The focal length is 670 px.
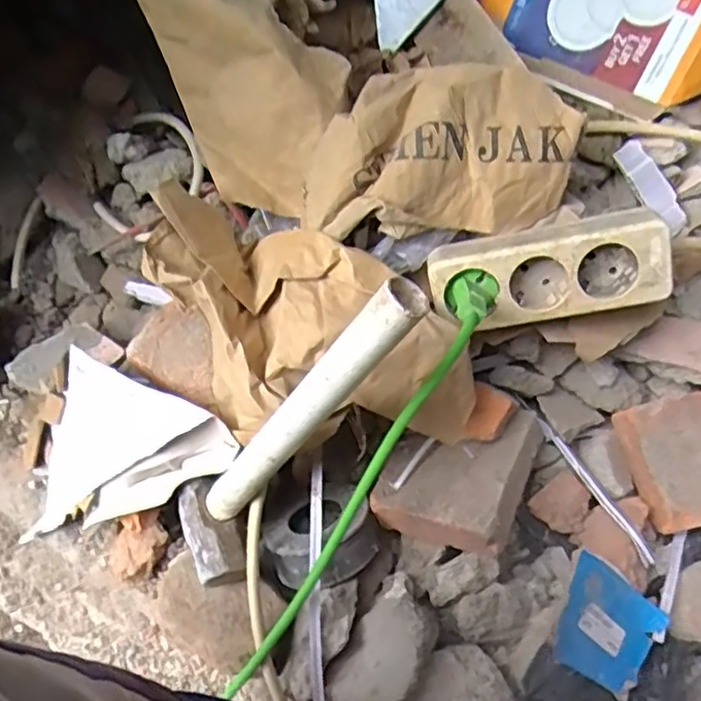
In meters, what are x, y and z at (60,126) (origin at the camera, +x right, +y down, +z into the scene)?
(-0.286, -0.221, 0.659)

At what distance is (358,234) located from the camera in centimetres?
47.0

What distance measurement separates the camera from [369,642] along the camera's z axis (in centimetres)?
47.7

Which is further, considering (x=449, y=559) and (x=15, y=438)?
(x=15, y=438)

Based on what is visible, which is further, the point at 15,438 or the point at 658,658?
the point at 15,438

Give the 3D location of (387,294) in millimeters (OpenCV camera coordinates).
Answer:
(18, -27, 323)

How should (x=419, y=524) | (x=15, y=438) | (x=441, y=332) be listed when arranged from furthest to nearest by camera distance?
(x=15, y=438), (x=419, y=524), (x=441, y=332)

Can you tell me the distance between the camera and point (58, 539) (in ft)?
1.929

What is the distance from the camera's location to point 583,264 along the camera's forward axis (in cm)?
45.6

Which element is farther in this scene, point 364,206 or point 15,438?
point 15,438

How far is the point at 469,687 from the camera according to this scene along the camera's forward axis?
46.4 centimetres

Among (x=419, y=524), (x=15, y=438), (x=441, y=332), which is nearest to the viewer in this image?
(x=441, y=332)

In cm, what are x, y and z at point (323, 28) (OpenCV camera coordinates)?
(-2.3, -27.1, 56.4)

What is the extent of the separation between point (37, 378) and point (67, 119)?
0.253 m

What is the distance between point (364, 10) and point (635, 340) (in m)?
0.364

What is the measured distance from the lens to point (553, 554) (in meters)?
0.521

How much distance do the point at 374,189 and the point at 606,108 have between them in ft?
0.792

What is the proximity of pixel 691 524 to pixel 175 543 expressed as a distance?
411 millimetres

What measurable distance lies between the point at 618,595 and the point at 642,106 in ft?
1.279

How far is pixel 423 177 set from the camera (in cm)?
45.5

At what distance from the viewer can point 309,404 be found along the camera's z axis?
386mm

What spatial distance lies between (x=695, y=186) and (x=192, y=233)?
1.352 ft

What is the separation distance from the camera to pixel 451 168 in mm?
461
